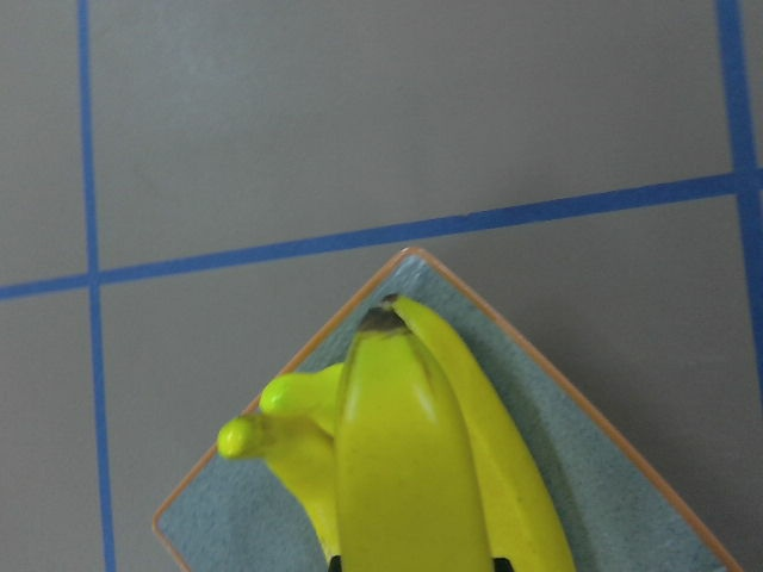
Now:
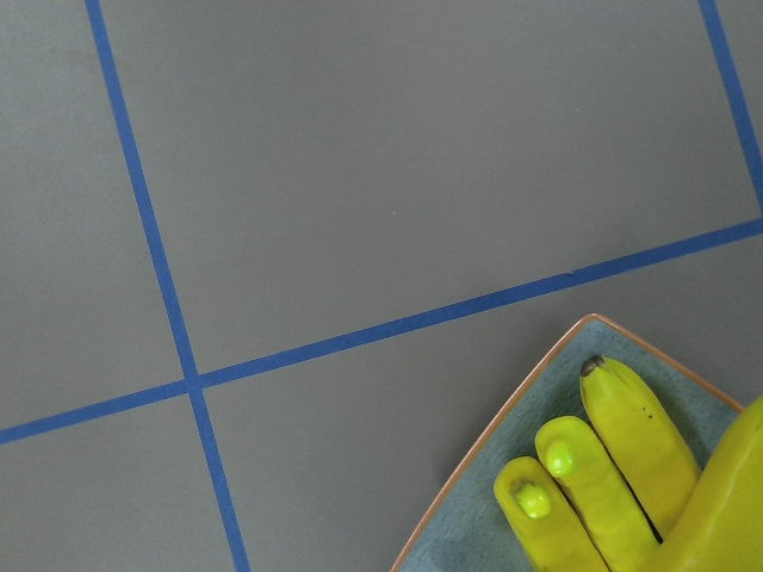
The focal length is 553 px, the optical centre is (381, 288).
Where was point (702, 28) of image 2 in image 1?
out of view
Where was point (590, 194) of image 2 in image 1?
[506, 123]
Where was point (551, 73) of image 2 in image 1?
out of view
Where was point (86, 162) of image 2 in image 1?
[49, 57]
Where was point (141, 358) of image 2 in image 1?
[59, 246]
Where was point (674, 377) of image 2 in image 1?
[511, 347]
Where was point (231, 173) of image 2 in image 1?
[156, 74]
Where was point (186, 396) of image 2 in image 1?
[86, 289]
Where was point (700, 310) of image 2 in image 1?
[621, 286]
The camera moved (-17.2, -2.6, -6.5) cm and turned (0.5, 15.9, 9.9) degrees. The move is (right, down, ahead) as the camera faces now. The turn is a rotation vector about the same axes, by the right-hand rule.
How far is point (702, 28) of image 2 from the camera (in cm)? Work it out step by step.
Match in image 1: out of view, so can't triangulate
Depth ~ 36.3 cm
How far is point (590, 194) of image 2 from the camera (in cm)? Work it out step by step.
Match in image 1: (506, 123)
Lens distortion: small
Corrected for the turn = (506, 123) rotated by (-0.5, -15.9, -9.9) degrees = (322, 125)
Disparity in x = 322 - 590 = -268 px
Pixels from centre = 322 - 381 = -59 px
Depth = (focal length * move right - pixels from centre * move ahead) / disparity = (553 * (-17.2) - (-59) * (-6.5)) / (-268) = (-9511.6 - 383.5) / (-268) = -9895.1 / (-268) = 36.9 cm
